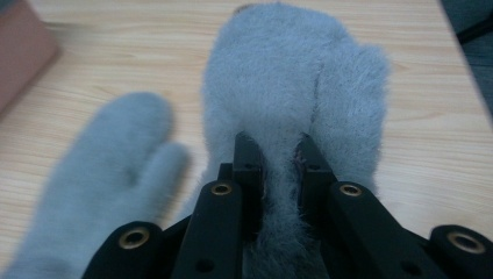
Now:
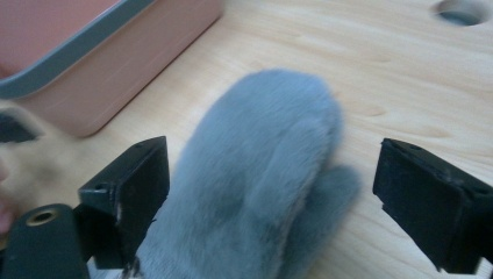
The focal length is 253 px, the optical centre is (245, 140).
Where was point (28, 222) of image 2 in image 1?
on the gripper
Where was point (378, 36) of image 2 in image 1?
[195, 42]
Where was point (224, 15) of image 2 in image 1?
[61, 53]
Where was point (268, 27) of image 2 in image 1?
[104, 55]
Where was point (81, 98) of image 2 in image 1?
out of view
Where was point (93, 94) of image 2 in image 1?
out of view
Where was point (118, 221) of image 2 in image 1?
on the gripper
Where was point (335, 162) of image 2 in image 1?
[172, 145]
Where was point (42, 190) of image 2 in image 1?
out of view
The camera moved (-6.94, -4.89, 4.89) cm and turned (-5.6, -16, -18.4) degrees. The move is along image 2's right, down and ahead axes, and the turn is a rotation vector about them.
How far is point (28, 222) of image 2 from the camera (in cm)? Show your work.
Same point in image 1: it moves with the camera, so can't triangulate
Depth ≈ 5.7 cm
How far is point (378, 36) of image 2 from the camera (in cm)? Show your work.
Same point in image 1: (195, 42)
Lens distortion: small
Without the rotation = (195, 42) rotated by (5.6, 16, 18.4) degrees = (304, 13)
Parallax in x = 304 − 378 = -74 px
Pixels from centre = 304 − 245 = 59 px
Depth = (focal length × move right − pixels from centre × move ahead) / parallax = (253 × (-6.94) − 59 × 4.89) / (-74) = (-1755.82 − 288.51) / (-74) = -2044.33 / (-74) = 27.6 cm
